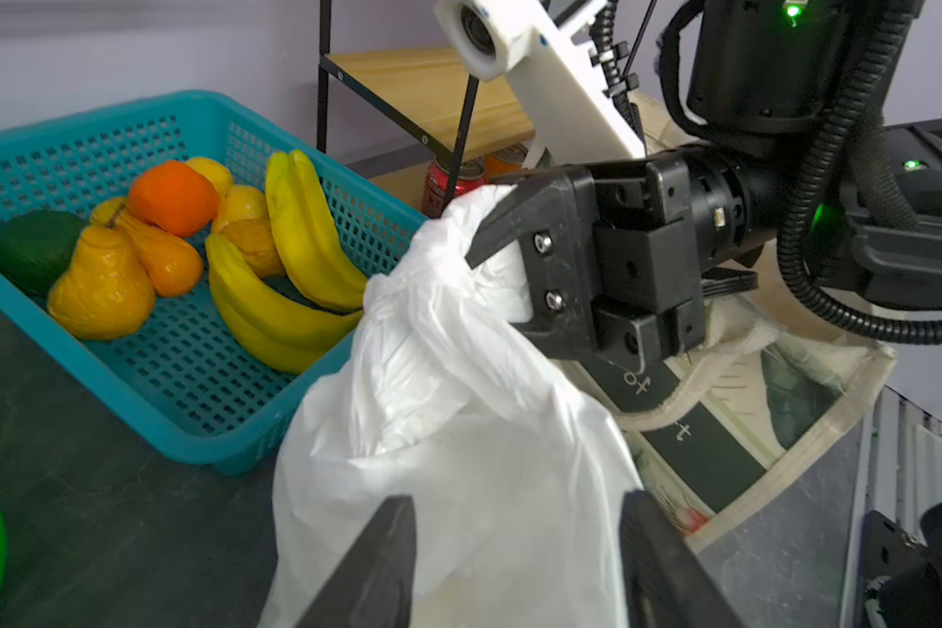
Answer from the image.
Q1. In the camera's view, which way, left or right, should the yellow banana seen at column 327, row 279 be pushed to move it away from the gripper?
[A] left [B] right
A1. A

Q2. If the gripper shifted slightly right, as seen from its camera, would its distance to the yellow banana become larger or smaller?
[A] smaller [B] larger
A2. B

